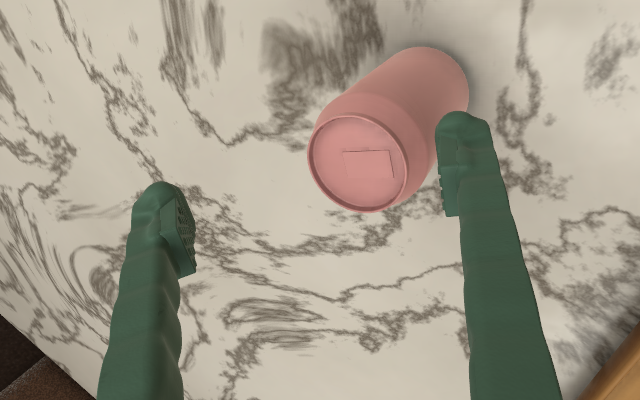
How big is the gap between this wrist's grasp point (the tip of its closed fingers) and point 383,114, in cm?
4.9

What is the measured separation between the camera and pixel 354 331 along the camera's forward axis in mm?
459

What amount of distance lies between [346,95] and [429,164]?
5.1 centimetres

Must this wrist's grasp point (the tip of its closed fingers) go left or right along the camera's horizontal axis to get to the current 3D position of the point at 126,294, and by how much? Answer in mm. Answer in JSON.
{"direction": "left", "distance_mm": 46}

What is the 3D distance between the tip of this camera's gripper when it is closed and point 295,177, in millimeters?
219

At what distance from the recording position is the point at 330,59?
320mm

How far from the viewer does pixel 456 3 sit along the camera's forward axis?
26.4cm

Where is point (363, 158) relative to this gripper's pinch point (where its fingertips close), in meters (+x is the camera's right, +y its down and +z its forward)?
(0.024, -0.010, 0.034)

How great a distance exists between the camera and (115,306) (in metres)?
0.108

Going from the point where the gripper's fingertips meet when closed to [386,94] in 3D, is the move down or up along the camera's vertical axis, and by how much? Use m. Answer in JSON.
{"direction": "up", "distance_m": 0.039}

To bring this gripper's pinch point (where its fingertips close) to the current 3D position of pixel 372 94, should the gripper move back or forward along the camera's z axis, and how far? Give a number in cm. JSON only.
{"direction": "forward", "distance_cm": 3.0}

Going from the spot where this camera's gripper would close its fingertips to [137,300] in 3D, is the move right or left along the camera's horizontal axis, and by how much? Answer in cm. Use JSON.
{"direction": "left", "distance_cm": 4.1}

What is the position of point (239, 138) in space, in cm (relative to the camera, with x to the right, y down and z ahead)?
(-7.3, -5.5, 39.9)

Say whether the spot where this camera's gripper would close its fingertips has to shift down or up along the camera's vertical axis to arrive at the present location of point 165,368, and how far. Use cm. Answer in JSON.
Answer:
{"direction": "down", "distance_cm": 4.3}

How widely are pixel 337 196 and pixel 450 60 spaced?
0.372 ft

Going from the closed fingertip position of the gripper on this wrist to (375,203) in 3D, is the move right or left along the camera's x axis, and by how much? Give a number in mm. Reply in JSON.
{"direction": "right", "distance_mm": 31}

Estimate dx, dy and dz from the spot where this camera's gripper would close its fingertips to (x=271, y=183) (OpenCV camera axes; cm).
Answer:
(-4.1, -0.6, 23.6)

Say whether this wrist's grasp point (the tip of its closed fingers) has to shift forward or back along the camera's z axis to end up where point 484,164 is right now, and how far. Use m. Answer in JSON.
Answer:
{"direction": "back", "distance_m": 0.044}

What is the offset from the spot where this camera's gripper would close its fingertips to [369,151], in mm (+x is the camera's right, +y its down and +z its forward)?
(27, -13, 30)
